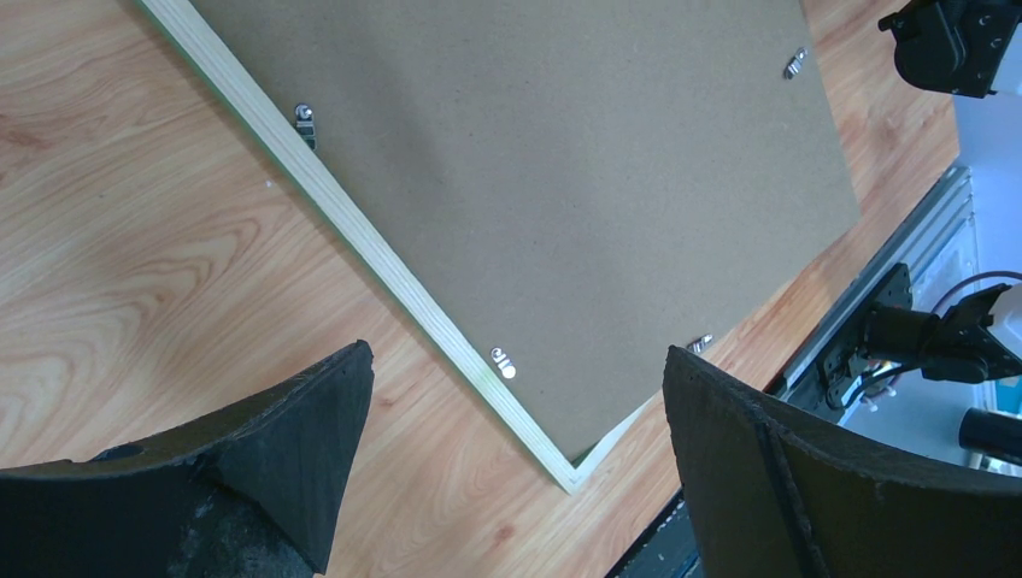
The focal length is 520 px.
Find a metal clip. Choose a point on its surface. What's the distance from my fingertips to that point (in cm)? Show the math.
Where the fingertips would meet: pixel (515, 355), depth ≈ 14.9 cm
Metal clip: pixel (303, 113), depth ≈ 25.8 cm
Ahead = object depth - fingertip depth = 25.8 - 14.9 = 10.9 cm
Right of the fingertips ≈ -10.7 cm
Down from the fingertips ≈ -10.7 cm
Straight-line distance = √(ahead² + right² + down²) = √(10.9² + (-10.7)² + (-10.7)²) = 18.6 cm
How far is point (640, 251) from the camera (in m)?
0.393
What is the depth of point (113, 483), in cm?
5.4
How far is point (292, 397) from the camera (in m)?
0.099
